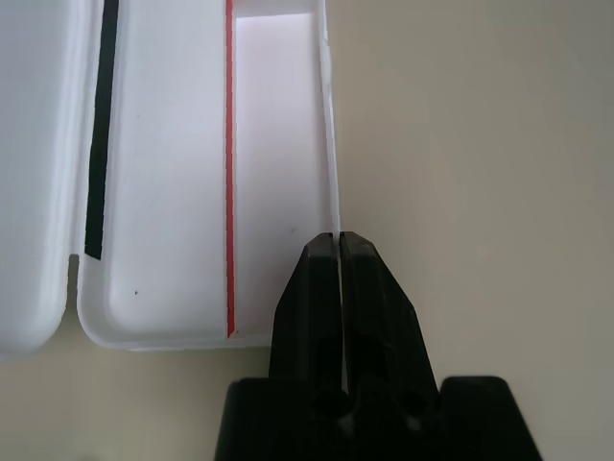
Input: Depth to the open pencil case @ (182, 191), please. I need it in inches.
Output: 5.4 inches
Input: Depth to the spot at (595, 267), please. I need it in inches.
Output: 4.9 inches
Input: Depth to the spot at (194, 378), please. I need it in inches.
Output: 4.9 inches
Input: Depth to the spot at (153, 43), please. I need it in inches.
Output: 5.9 inches
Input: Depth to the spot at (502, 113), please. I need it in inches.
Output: 5.4 inches
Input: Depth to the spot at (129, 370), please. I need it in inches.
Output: 5.1 inches
